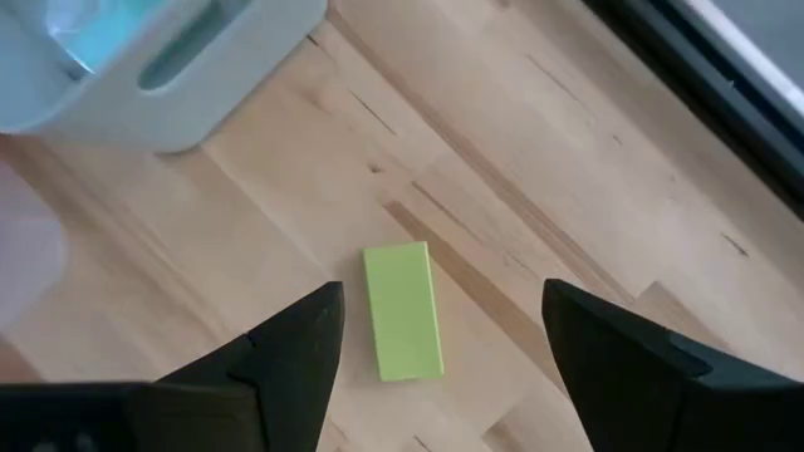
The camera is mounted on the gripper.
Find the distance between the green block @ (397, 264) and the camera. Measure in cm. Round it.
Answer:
Close to 18 cm.
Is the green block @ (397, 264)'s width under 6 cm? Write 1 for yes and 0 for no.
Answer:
1
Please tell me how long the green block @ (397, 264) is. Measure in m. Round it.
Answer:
I'd put the green block @ (397, 264) at 0.06 m.
